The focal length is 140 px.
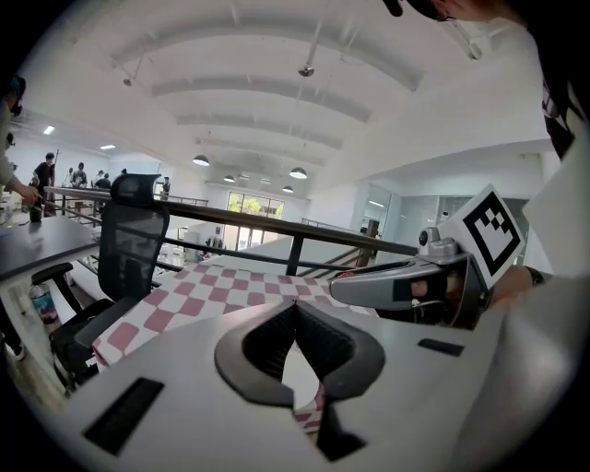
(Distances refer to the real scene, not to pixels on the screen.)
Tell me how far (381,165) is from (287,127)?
3.165 meters

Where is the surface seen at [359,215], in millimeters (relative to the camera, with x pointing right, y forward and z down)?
(1723, 3504, -517)

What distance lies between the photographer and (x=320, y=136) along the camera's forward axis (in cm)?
395.6

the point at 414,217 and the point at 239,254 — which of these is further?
the point at 414,217

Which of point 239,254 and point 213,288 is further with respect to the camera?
point 239,254

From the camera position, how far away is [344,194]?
3.936 metres

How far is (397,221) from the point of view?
372.6 cm

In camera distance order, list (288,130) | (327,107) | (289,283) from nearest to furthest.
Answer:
(289,283) < (327,107) < (288,130)

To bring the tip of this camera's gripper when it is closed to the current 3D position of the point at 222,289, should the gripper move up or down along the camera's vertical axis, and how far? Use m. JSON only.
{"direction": "down", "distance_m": 0.161}

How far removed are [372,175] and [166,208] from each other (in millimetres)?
3360

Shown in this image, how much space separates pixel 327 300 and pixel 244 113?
16.546ft

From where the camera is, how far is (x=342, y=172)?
3883mm

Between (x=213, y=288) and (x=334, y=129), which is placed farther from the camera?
(x=334, y=129)

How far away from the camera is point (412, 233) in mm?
3231

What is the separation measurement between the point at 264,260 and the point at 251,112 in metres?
4.590

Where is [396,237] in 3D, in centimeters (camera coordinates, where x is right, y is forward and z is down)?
(317.0, 375.3, 8.7)

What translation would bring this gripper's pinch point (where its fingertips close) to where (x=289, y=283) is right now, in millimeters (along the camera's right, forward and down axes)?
(-30, 547, 186)

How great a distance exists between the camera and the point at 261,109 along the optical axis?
303.1 cm

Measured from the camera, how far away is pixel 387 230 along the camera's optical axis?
3.777 m

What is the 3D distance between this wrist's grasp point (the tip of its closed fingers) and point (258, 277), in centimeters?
59.6

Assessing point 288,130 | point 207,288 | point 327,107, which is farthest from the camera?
point 288,130

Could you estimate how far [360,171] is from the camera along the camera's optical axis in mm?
2991

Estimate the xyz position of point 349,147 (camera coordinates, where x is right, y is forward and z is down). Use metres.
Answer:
(1.617, 3.524, -2.563)

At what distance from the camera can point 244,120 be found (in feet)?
11.693

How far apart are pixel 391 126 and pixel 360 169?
1.180m

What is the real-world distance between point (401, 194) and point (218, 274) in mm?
4812

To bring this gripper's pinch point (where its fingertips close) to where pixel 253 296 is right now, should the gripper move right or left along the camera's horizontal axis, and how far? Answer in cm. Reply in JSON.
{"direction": "left", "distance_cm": 16.6}
